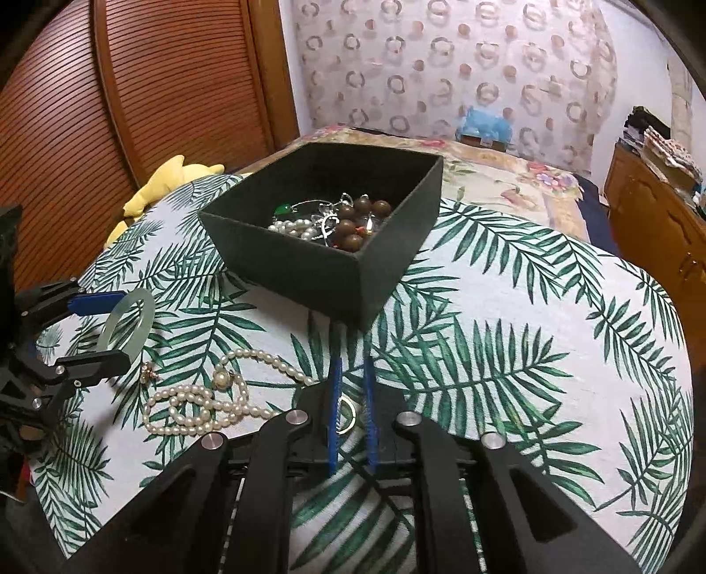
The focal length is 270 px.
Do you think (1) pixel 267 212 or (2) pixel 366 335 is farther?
(1) pixel 267 212

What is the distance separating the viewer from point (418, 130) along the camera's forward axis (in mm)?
1677

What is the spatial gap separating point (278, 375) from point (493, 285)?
145 mm

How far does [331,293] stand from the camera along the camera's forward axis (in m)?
0.14

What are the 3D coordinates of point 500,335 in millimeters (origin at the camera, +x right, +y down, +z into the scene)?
(85, 22, 138)

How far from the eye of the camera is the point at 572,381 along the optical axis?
11.0cm

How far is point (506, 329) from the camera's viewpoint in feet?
0.46

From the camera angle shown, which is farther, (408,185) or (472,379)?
(408,185)

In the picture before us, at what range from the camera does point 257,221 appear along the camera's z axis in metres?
0.21

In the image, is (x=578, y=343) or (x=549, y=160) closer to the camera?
(x=578, y=343)

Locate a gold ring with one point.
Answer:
[347, 413]

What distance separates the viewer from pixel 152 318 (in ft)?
0.46

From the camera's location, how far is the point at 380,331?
0.495ft

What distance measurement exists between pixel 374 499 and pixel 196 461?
78 mm

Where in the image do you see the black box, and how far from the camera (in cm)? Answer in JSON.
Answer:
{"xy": [309, 270], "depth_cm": 13.2}

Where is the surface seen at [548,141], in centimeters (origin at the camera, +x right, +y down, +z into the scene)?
(132.7, -105.7, 123.8)

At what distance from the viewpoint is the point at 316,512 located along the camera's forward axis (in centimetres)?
9.2

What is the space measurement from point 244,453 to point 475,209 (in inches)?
9.60

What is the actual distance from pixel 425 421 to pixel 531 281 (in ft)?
0.46
